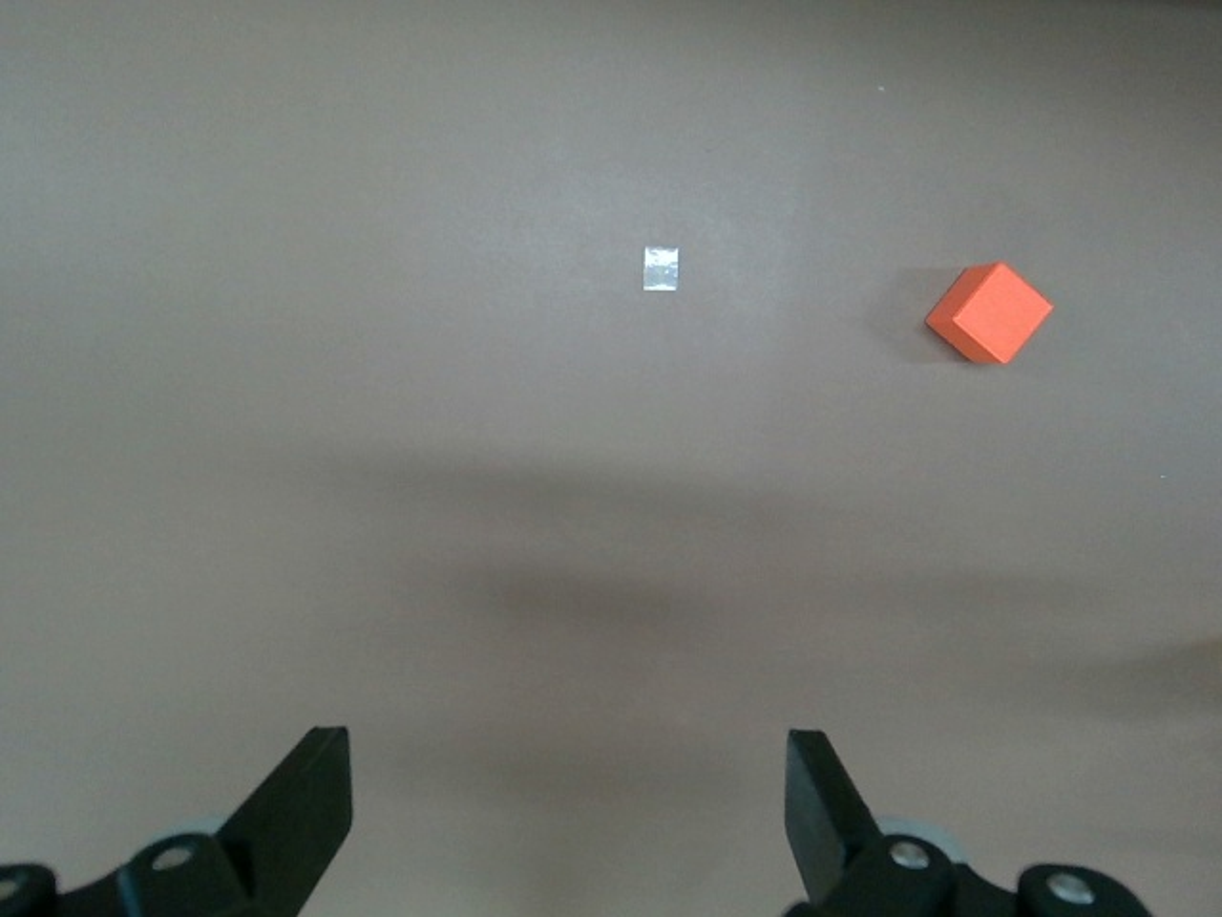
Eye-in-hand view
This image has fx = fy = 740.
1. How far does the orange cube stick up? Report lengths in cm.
roughly 4.9 centimetres
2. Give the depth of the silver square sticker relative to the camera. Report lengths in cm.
roughly 53.0 centimetres
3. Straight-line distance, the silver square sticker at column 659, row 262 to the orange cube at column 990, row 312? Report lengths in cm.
roughly 22.6 centimetres
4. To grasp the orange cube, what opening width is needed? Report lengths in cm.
roughly 6.3 centimetres
